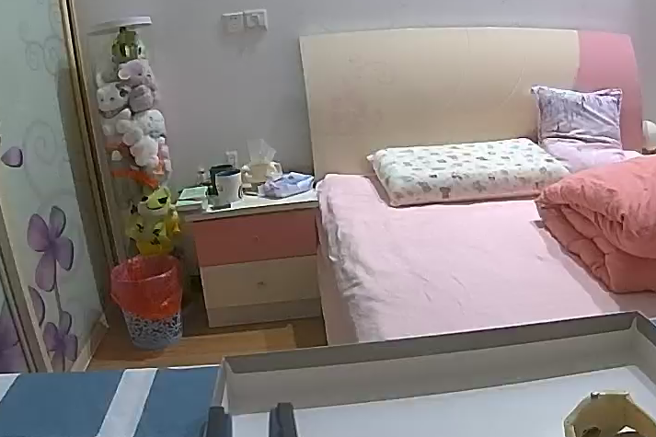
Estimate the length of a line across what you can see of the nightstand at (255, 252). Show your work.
Actual span ≈ 46.0 cm
Edges: (249, 196), (263, 321)
Span in the image = √((263 - 249)² + (321 - 196)²) = 126 px
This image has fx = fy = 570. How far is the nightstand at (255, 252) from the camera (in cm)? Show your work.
Distance = focal length · actual span / span in the image = 570 · 46.0 / 126 = 208.1 cm
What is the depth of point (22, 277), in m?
1.516
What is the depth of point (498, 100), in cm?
198.4
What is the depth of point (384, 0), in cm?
193.9
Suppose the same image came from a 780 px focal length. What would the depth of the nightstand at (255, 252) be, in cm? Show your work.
Distance = focal length · actual span / span in the image = 780 · 46.0 / 126 = 284.8 cm
